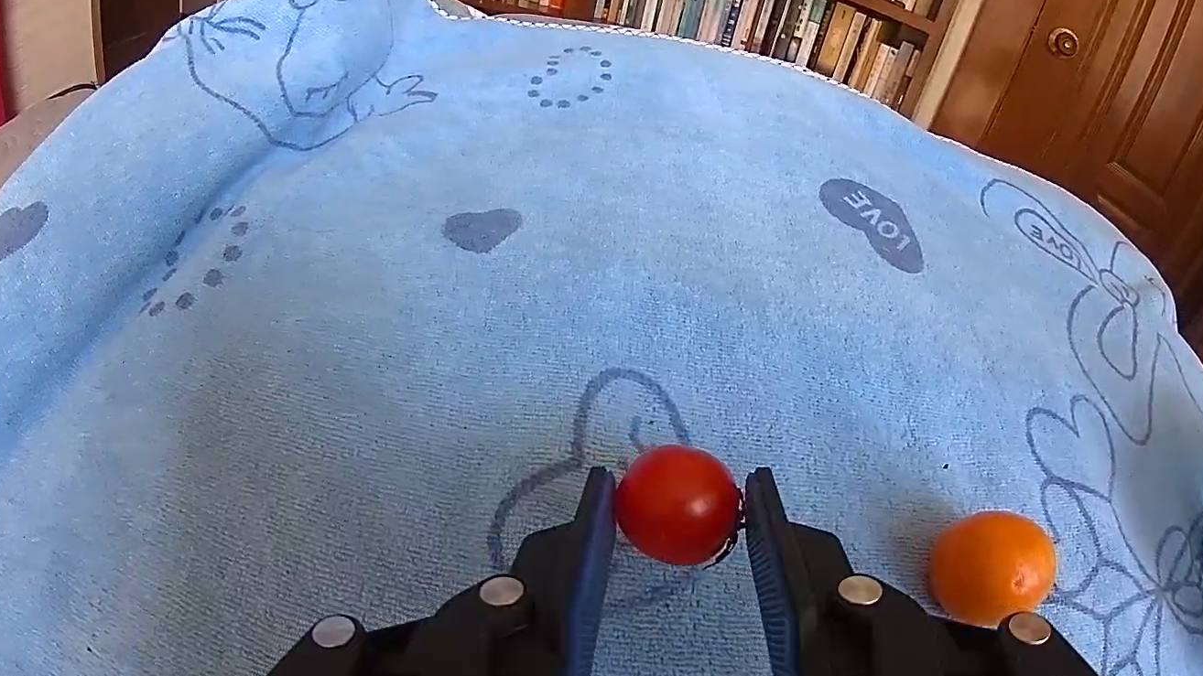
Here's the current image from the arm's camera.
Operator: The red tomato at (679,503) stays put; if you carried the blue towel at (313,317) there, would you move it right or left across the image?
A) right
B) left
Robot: A) right
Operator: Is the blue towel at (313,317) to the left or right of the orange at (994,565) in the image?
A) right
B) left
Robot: B) left
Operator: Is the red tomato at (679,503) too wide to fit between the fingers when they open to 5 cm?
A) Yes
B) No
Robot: B) No
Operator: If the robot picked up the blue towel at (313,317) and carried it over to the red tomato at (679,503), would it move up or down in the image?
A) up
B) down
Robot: B) down
